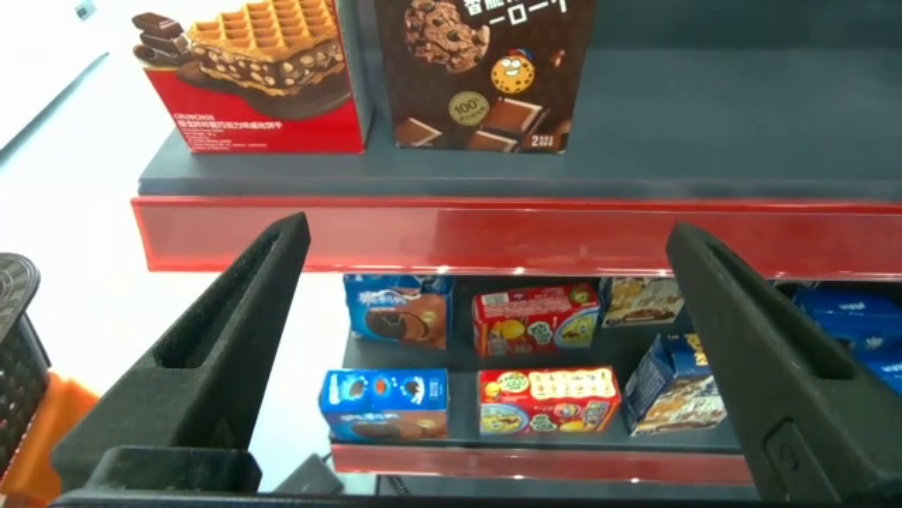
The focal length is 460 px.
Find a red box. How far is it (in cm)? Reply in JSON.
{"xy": [536, 318], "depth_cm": 53.0}
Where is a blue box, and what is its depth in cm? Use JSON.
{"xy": [384, 402], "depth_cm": 47.0}
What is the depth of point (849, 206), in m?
0.215
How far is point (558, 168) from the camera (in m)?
0.227
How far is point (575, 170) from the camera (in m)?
0.226
